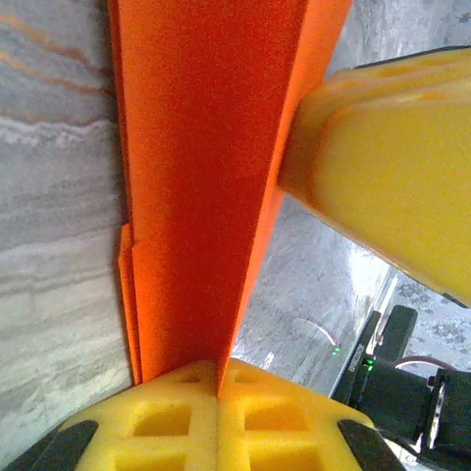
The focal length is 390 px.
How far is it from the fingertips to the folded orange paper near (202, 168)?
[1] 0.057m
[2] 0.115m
1
